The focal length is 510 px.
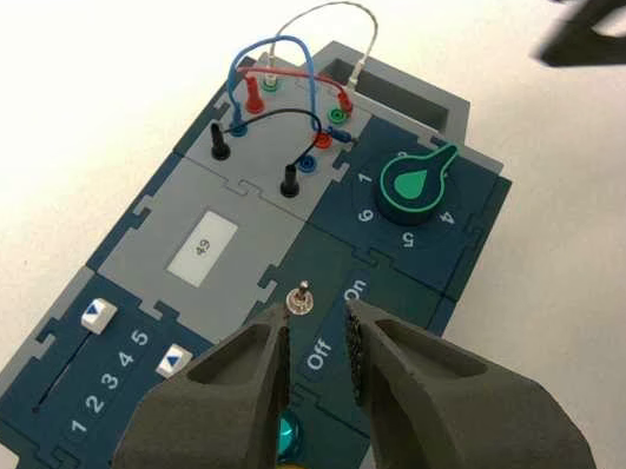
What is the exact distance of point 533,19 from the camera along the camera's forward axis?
0.534 m

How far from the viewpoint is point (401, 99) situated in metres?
0.396

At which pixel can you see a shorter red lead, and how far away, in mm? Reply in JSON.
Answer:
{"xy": [254, 98], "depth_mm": 370}

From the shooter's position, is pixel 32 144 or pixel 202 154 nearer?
pixel 202 154

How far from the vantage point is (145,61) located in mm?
490

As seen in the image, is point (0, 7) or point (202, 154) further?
point (0, 7)

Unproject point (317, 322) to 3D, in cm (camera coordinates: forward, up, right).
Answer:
(31.9, -5.5, 0.2)

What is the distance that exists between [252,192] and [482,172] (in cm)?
16.1

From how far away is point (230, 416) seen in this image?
7.7 centimetres

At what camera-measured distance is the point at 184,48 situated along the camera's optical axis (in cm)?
49.8

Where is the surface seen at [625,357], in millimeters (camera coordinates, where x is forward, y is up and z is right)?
(409, -96, 242)

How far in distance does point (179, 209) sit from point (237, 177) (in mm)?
45

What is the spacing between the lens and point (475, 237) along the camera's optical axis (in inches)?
13.61

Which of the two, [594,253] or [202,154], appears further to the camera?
[594,253]

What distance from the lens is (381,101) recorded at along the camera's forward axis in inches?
16.00

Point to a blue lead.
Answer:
(252, 50)

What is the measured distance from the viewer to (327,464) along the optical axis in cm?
29.0

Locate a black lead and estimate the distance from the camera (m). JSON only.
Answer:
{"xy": [290, 184], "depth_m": 0.343}

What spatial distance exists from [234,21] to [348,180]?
260 mm

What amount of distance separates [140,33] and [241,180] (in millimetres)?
254
